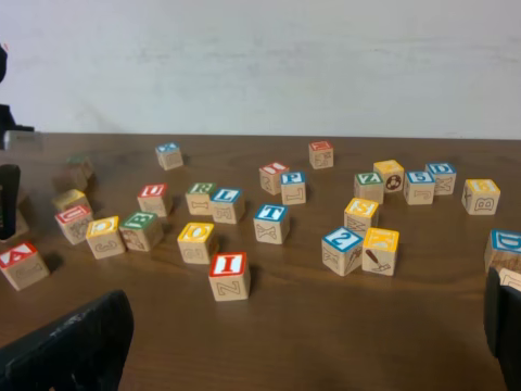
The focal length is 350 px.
Reading across the image the way English is read, which one comes earlier, the wooden cube at pixel (228, 277) or the J-marked block at pixel (342, 243)? Return JSON.
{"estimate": "the wooden cube"}

Suppose a fan blew on the J-marked block at pixel (342, 243) from the side that faces the centre of the picture. Which way would it get pushed, right or left? Return JSON.
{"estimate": "right"}

